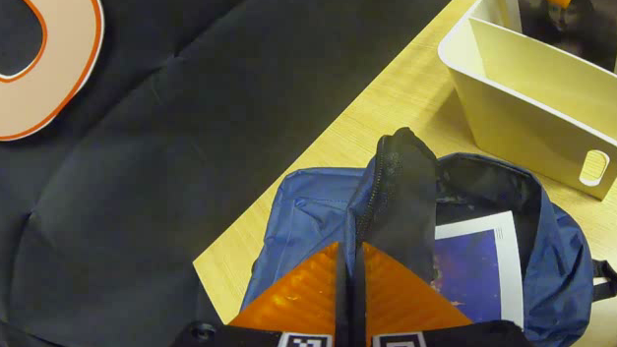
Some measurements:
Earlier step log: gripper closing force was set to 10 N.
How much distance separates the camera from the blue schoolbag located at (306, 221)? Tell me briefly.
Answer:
Roughly 368 mm.
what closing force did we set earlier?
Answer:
10 N
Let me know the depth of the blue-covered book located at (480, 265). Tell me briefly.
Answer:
Looks like 270 mm.
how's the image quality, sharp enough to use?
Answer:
Usable and evenly lit, but a bit soft and grainy.
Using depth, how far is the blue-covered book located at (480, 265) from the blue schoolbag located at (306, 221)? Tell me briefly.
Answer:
201 mm
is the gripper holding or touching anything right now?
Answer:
looks like the backpack's open flap
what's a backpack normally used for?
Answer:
carrying belongings on your back
